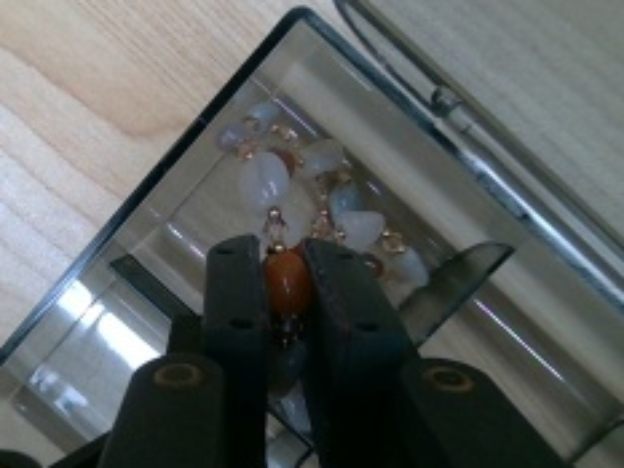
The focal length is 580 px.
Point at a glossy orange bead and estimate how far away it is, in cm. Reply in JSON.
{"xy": [285, 268], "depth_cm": 10.4}
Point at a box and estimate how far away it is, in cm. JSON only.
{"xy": [523, 137], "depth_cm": 13.8}
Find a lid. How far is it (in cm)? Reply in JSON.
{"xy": [598, 62], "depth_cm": 13.4}
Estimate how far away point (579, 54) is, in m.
0.134
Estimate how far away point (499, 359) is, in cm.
14.4
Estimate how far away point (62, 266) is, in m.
0.152
